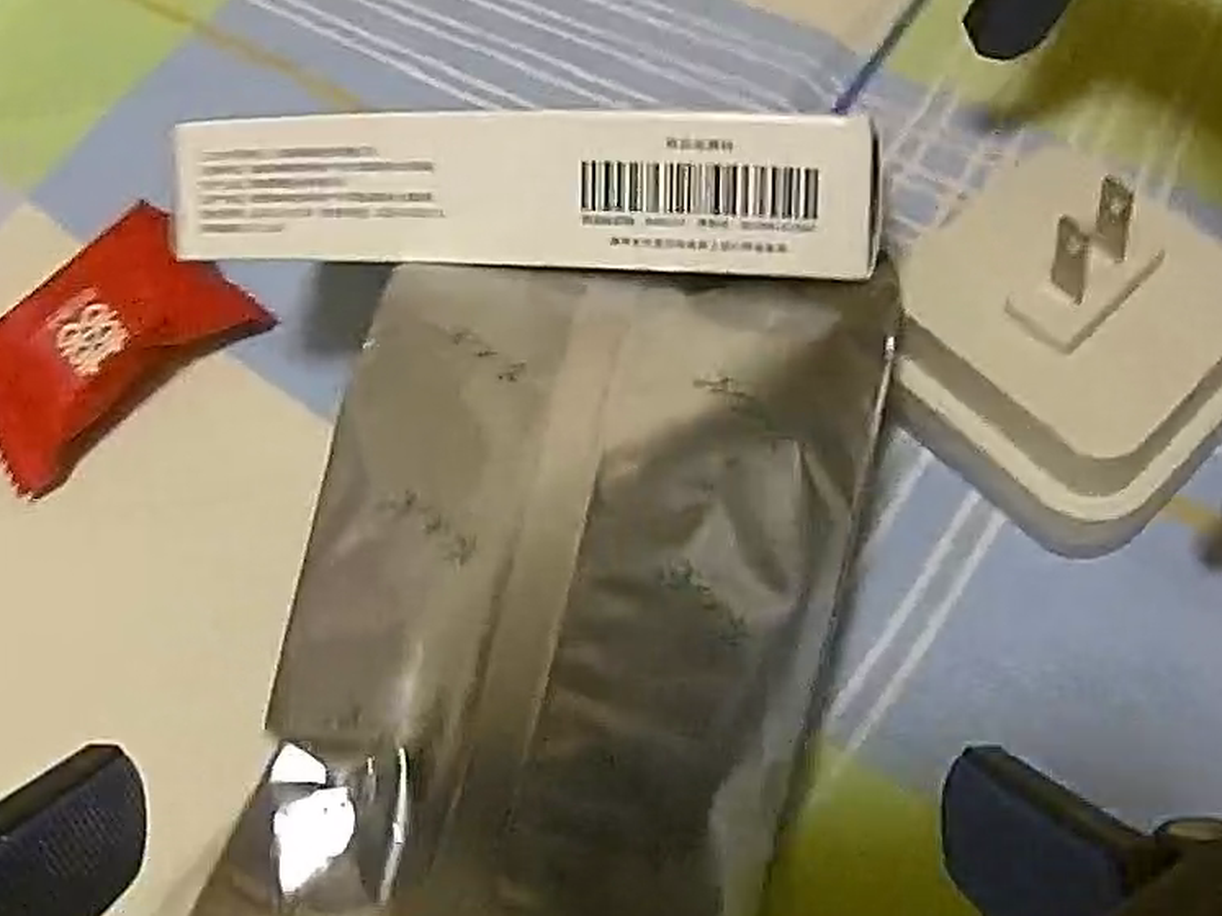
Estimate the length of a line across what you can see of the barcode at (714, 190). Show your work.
Physical span ≈ 3.7 cm
Edge pixels: (581, 185), (818, 194)
Span in the image = √((818 − 581)² + (194 − 185)²) = 237 px
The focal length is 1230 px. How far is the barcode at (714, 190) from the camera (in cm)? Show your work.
Depth = focal length × physical span / span in the image = 1230 × 3.7 / 237 = 19.2 cm
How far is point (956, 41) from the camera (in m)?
0.266
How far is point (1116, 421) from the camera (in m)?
0.187
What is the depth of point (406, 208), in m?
0.195
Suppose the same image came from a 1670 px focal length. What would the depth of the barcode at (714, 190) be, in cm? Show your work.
Depth = focal length × physical span / span in the image = 1670 × 3.7 / 237 = 26.1 cm
